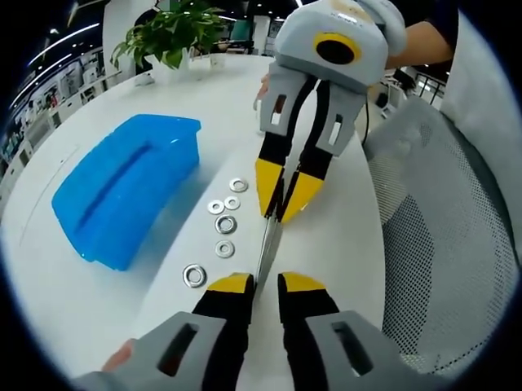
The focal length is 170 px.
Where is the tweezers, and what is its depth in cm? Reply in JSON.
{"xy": [267, 237], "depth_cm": 14.9}
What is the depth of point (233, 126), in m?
0.262
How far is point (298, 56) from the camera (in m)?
0.086
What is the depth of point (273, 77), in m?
0.115
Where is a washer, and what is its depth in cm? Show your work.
Position in the image: (227, 223)
Opposite edges: (214, 227), (236, 221)
Size in the image = sqrt((236 - 214)^2 + (227 - 221)^2) = 23 px
Physical size ≈ 2.0 cm
Depth = focal length * physical size / size in the image = 170 * 2.0 / 23 = 14.8 cm
